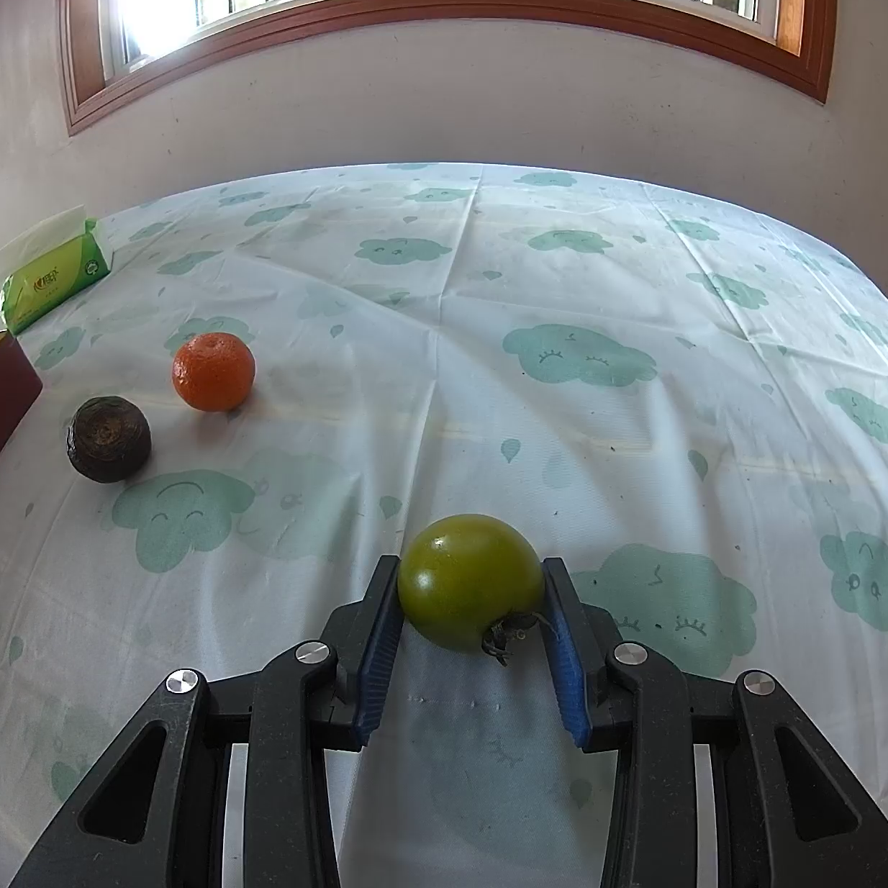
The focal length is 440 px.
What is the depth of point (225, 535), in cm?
13.6
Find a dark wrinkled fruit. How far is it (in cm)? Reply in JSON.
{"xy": [108, 436], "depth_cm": 13.9}
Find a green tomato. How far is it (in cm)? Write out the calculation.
Pixel: (468, 572)
Edges: (408, 618), (525, 540)
Size in the image = √((525 − 408)² + (618 − 540)²) = 141 px
Actual size ≈ 3.3 cm
Depth = focal length × actual size ÷ size in the image = 440 × 3.3 ÷ 141 = 10.3 cm
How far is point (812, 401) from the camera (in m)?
0.185
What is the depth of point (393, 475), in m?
0.152
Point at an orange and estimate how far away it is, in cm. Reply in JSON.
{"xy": [212, 370], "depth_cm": 15.7}
